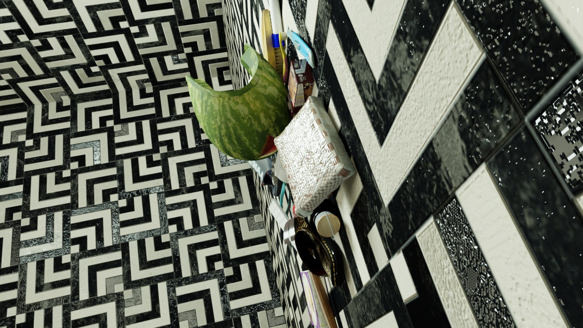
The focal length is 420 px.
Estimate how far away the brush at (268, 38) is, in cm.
101.7
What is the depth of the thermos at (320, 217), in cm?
82.4
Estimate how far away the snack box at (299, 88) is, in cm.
83.6
